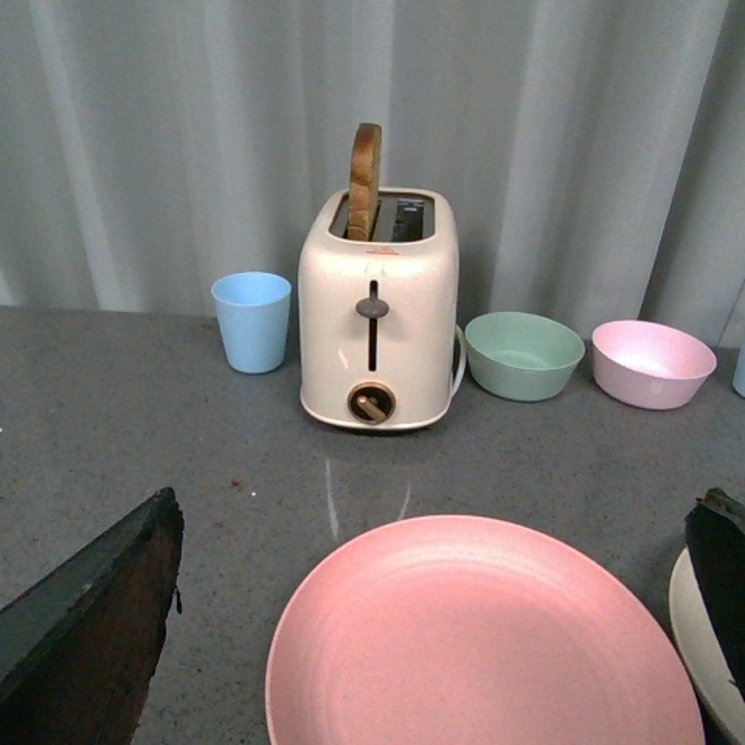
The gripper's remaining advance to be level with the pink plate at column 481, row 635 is 18 cm.
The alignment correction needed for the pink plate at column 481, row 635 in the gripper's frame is 6 cm right and 26 cm down.
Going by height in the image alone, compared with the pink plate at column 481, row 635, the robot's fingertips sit higher.
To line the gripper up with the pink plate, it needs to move 6 cm right.
